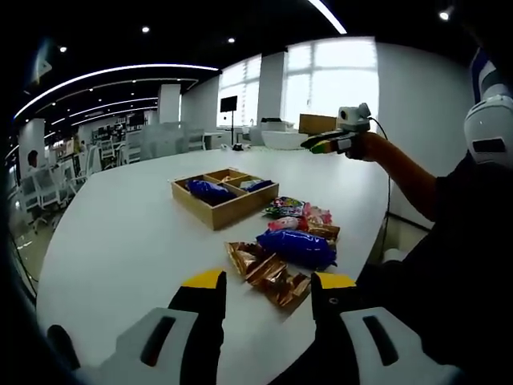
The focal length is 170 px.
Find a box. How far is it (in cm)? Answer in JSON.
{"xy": [230, 212], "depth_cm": 31.9}
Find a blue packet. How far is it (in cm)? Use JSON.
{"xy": [303, 249], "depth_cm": 21.8}
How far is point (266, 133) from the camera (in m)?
1.434
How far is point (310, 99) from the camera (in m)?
2.401
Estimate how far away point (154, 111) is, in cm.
468.9
